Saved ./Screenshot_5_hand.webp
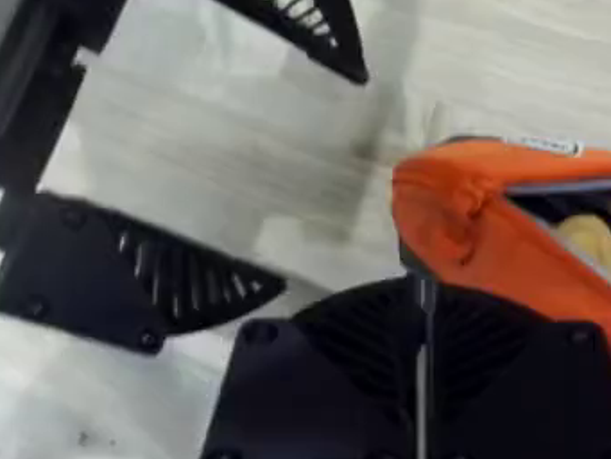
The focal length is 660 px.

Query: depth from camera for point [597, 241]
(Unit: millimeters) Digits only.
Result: 278
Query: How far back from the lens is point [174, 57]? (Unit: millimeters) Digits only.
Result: 417
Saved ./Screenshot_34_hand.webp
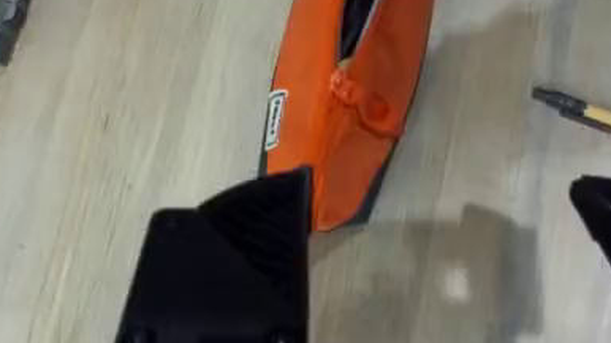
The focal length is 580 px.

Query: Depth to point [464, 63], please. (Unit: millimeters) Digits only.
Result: 403
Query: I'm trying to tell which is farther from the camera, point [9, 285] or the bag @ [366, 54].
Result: point [9, 285]
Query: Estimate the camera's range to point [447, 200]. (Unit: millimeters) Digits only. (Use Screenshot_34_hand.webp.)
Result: 388
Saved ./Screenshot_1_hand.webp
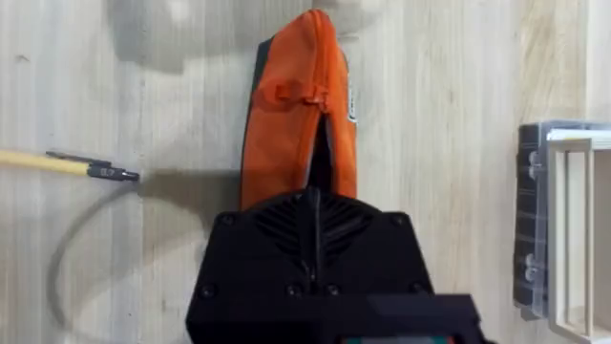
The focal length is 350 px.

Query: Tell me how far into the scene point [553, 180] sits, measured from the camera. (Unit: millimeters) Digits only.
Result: 332
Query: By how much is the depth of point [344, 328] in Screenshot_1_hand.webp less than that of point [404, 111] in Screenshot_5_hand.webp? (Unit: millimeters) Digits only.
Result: 259
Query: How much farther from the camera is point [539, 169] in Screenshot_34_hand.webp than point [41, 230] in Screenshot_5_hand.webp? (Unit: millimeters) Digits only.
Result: 168
